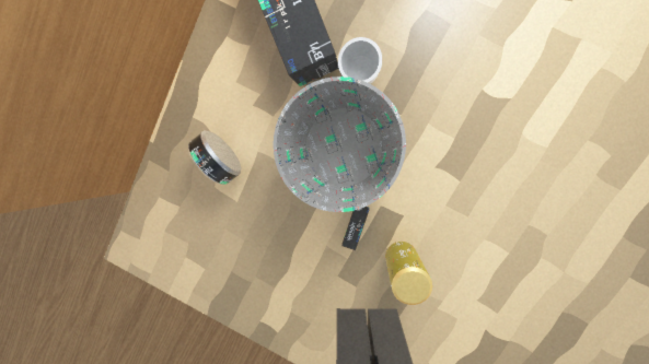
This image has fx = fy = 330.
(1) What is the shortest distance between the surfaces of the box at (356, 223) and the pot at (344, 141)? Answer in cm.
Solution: 2.1
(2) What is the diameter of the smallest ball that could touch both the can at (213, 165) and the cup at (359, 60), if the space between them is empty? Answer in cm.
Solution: 21.4
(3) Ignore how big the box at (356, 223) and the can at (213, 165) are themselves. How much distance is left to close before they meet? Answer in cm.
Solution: 19.3
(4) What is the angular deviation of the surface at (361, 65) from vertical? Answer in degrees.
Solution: 90
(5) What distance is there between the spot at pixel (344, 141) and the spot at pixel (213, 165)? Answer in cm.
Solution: 20.6
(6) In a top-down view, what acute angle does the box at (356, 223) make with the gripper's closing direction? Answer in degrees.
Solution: 72
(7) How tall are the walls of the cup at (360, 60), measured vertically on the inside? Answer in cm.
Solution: 5.4
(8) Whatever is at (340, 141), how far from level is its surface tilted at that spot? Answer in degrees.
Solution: 0
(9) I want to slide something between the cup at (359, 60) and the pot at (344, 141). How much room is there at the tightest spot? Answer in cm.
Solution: 1.1
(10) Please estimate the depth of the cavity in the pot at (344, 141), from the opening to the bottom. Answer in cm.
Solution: 11.8
